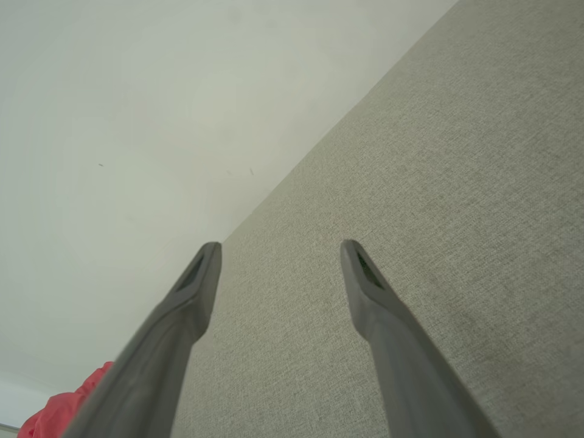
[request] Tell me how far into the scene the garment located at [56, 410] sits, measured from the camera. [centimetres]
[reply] Around 43.3 centimetres.
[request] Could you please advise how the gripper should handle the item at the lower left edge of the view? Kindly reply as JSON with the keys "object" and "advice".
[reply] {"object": "red item that looks like fabric", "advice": "Bring more of it into view first, then pinch a raised fold gently and lift slowly so that it does not snag."}
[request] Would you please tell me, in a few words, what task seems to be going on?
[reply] Unclear; perhaps approaching some red fabric.
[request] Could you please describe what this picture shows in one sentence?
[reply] Two dark gripper fingers are open in front of a greyish-beige textured surface, with a plain pale area beyond it and something red that looks like fabric at the lower left.
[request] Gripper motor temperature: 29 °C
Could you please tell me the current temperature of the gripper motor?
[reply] The gripper motor is at 29 °C.
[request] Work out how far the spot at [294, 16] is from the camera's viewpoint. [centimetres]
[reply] Around 53.1 centimetres.
